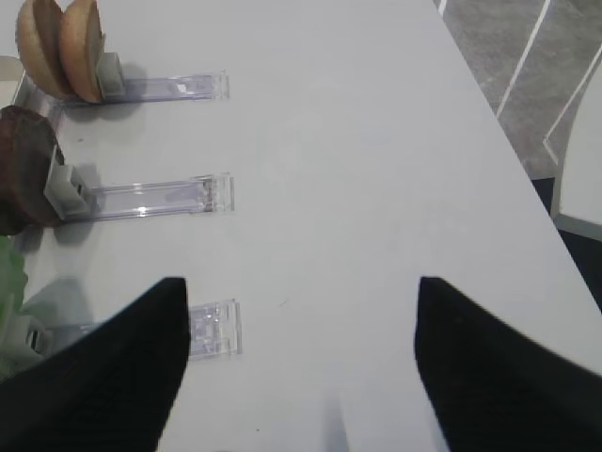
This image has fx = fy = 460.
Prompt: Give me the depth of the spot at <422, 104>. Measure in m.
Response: Looks like 0.456 meters.

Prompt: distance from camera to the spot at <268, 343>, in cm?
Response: Somewhere near 29.8 centimeters.

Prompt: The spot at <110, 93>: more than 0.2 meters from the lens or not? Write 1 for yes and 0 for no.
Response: 1

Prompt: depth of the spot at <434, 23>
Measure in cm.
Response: 54.0 centimeters or so.

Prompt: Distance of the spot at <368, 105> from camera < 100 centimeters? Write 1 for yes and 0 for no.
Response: 1

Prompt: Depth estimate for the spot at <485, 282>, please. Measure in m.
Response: I'd estimate 0.339 meters.

